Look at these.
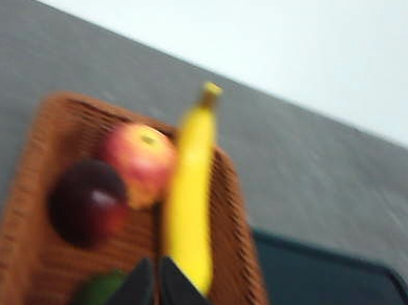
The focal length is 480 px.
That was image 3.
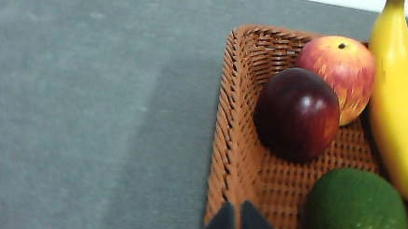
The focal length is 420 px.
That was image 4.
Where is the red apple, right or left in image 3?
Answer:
left
